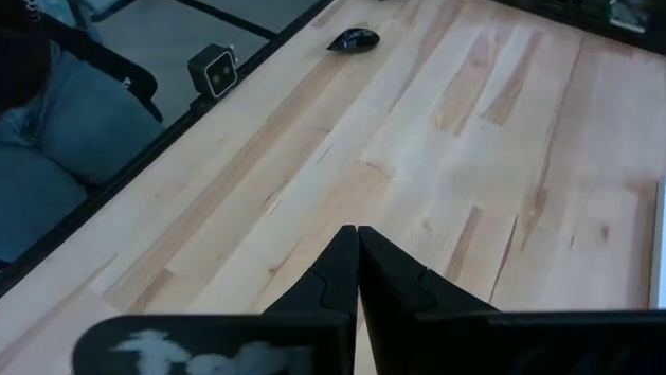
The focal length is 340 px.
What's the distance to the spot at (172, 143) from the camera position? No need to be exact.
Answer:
approx. 38 centimeters
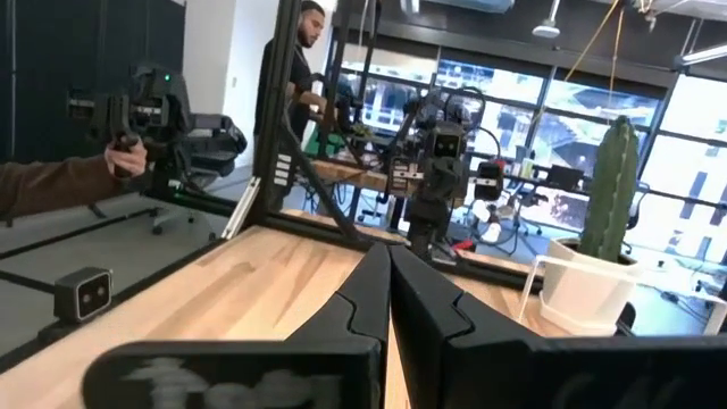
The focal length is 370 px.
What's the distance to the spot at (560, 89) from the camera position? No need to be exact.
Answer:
approx. 435 centimeters
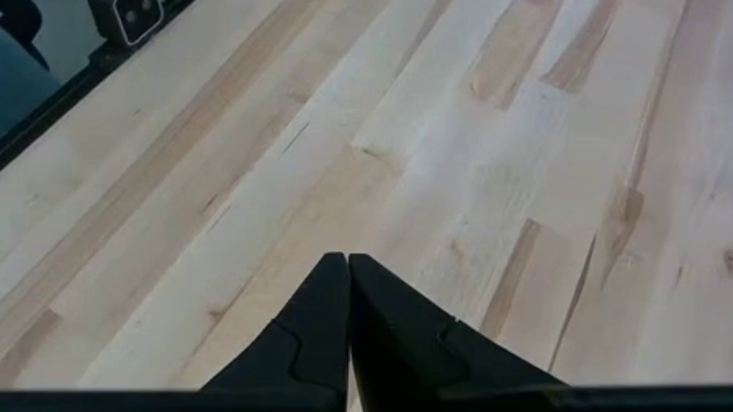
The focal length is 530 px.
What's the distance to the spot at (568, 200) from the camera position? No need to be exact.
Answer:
approx. 39 centimeters
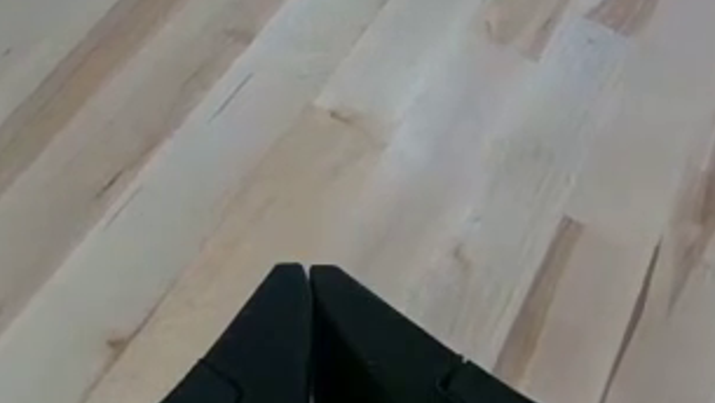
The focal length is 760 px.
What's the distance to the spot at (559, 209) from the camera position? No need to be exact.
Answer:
approx. 38 centimeters
